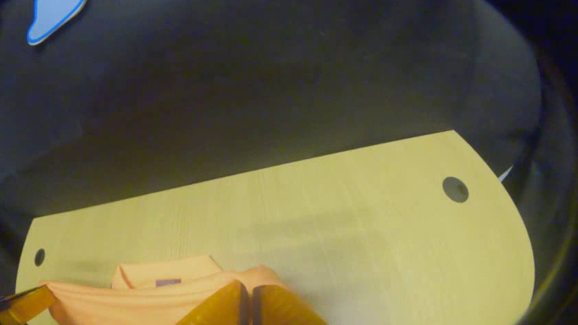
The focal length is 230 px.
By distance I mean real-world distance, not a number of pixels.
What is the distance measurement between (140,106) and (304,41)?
21.3 centimetres

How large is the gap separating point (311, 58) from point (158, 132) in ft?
0.725

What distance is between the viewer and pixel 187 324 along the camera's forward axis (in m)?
0.064

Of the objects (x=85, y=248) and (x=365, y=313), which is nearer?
(x=365, y=313)

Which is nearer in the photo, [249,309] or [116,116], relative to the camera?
[249,309]

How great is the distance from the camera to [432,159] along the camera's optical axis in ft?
1.130

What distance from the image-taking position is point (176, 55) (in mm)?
188

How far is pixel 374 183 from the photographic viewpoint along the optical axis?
1.045 ft

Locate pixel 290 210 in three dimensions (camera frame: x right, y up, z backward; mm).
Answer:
(3, -74, -296)

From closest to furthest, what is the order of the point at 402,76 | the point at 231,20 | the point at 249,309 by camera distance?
the point at 249,309 < the point at 231,20 < the point at 402,76

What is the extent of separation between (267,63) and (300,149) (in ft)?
0.534

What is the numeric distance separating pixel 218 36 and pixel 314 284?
1.056ft

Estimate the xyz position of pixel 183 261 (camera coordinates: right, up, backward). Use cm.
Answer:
(-13.1, -14.3, -23.1)

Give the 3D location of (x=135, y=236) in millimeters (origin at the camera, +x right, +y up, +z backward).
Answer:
(-238, -129, -265)

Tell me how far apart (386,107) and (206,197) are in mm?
327

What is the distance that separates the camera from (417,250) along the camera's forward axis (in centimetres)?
22.8

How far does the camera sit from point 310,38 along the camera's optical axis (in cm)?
21.2

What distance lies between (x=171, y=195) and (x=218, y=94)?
0.213m

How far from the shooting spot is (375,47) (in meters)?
0.231

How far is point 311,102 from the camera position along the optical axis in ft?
0.931

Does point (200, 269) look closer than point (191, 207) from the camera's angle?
Yes

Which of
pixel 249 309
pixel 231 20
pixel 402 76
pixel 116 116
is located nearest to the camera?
pixel 249 309

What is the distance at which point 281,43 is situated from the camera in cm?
21.1
